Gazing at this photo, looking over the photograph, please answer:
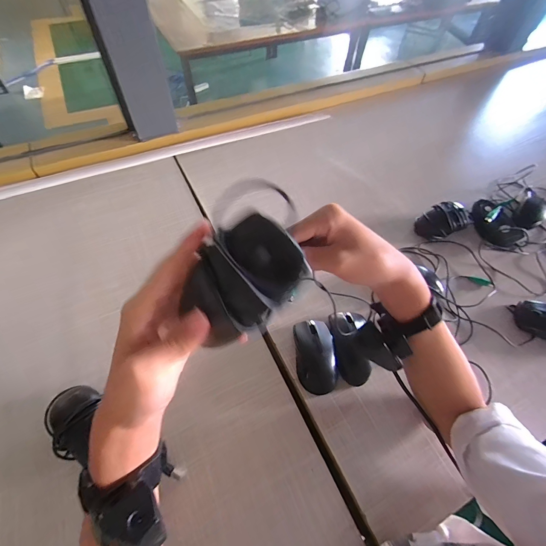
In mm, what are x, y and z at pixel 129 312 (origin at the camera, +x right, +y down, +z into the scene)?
(-93, 26, 195)

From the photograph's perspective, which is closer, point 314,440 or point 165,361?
point 165,361

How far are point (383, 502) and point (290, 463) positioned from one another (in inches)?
4.72

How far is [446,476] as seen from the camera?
38.3 centimetres

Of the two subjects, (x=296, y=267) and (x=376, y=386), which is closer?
(x=296, y=267)

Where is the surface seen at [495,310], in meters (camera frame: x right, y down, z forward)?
(0.381, 0.065, 0.513)

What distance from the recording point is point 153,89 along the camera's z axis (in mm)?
629

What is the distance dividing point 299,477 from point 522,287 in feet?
1.689

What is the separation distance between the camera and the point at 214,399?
42.7 centimetres

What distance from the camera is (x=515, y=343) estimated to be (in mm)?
477

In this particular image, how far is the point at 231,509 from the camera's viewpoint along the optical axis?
14.15 inches

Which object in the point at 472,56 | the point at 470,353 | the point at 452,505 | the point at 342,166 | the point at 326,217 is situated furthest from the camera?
the point at 472,56

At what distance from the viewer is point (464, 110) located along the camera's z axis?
1.017 meters

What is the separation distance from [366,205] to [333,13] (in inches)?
55.70

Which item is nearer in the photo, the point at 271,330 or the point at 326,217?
the point at 326,217

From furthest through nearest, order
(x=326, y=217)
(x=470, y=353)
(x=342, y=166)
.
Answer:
(x=342, y=166)
(x=470, y=353)
(x=326, y=217)

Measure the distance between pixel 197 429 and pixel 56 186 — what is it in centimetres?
56.2

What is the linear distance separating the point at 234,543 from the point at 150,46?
800 millimetres

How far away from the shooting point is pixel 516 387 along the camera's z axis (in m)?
0.452

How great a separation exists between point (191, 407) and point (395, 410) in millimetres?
287

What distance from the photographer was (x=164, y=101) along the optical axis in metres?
0.658

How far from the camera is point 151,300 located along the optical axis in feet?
0.646

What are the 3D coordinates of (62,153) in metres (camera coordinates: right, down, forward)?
(-0.462, -0.263, 0.658)
